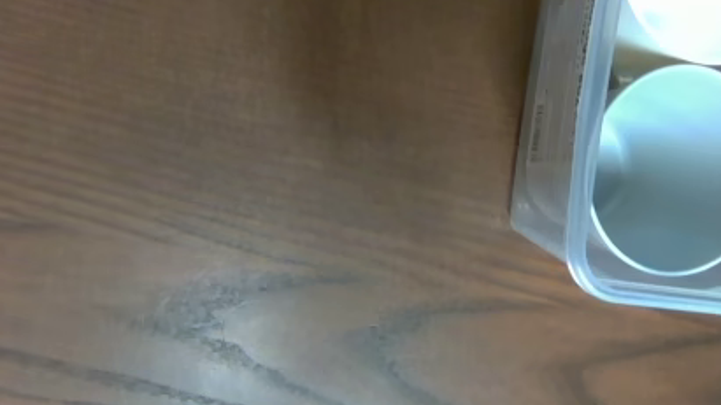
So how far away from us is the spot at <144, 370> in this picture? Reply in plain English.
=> Roughly 281 mm from the viewpoint.
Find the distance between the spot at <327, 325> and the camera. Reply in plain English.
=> 287 mm from the camera.
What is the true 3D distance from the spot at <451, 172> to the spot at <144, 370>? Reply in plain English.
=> Just about 182 mm.
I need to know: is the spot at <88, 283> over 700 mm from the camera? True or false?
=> false
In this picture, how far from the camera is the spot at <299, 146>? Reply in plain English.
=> Maybe 279 mm.
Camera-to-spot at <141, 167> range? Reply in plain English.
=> 273 mm from the camera.
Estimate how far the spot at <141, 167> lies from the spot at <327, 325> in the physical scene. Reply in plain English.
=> Just about 117 mm.
